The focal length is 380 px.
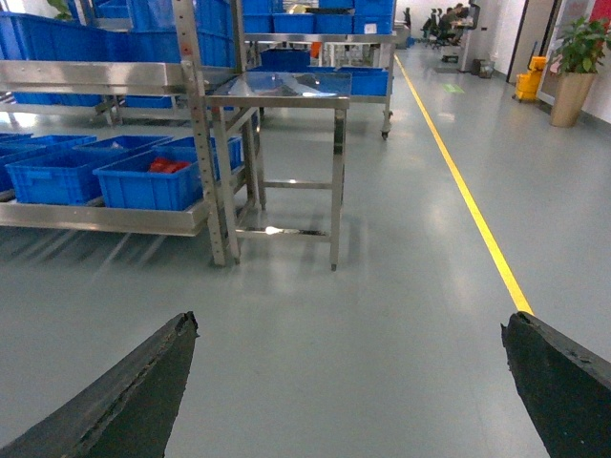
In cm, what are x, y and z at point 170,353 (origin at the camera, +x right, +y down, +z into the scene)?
(-3.1, 2.6, 8.4)

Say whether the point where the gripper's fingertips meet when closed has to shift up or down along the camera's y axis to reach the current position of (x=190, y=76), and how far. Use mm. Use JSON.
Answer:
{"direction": "up", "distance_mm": 586}

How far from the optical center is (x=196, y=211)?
1551mm

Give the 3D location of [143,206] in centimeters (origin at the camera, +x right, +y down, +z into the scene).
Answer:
(-67.6, -12.3, 154.5)

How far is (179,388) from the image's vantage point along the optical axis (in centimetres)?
9.2

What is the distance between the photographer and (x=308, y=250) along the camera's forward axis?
1.95 metres

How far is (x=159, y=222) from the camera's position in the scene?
1.54 m

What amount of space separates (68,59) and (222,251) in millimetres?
967

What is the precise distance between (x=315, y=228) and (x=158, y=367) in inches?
80.92

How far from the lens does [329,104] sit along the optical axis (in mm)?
1383

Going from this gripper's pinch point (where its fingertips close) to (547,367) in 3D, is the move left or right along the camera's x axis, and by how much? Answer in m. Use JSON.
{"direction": "right", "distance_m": 0.042}

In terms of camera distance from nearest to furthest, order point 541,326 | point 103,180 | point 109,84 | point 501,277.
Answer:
point 541,326 → point 109,84 → point 103,180 → point 501,277

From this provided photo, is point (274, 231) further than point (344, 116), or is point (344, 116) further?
point (274, 231)

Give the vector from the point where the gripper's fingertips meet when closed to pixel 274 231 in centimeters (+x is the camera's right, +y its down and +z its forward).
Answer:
(-17.6, -4.8, 162.6)

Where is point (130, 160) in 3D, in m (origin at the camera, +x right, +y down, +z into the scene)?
(-0.818, -0.345, 1.730)

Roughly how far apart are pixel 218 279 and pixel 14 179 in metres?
0.93

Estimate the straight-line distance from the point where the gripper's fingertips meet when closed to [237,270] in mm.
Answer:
1739

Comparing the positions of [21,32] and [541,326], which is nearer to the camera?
[541,326]

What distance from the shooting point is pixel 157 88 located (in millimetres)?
1259

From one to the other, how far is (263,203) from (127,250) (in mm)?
784

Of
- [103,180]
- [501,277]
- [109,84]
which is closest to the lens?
[109,84]

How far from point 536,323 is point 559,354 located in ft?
0.04

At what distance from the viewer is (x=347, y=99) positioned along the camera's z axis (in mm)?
1364

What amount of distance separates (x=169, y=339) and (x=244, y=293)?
1.60m

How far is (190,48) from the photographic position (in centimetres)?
129.8

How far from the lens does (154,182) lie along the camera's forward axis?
1489mm

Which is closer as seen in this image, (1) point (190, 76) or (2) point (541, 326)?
(2) point (541, 326)
